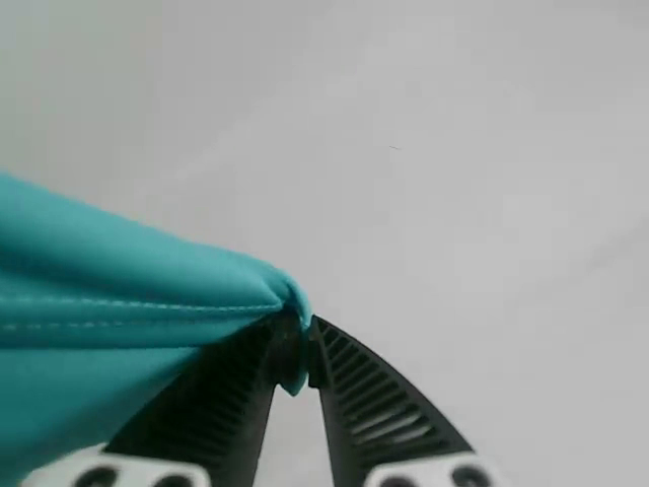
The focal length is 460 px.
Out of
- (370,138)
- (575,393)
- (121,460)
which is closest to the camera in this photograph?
(121,460)

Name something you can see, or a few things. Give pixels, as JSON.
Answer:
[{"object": "teal shirt", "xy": [112, 304]}]

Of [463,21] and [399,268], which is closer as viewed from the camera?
[399,268]

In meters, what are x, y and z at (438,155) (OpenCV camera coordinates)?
(0.082, -0.070, 0.361)

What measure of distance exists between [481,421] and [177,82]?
13.69 inches

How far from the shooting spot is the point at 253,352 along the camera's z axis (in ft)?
0.368

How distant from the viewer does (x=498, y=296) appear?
1.083 ft

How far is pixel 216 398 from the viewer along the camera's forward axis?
0.310 ft

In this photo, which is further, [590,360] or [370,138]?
[370,138]

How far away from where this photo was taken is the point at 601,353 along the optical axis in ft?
1.049

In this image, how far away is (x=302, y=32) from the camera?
0.391 metres

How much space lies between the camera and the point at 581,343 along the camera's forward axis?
0.321m

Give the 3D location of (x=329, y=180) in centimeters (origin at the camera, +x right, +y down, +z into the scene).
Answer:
(-0.4, -5.0, 36.1)

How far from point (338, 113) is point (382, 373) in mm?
303

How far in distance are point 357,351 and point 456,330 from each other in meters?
0.231

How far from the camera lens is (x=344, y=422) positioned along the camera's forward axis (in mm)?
90

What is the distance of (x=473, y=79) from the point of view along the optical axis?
37.9cm

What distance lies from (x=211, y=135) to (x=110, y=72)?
3.78 inches
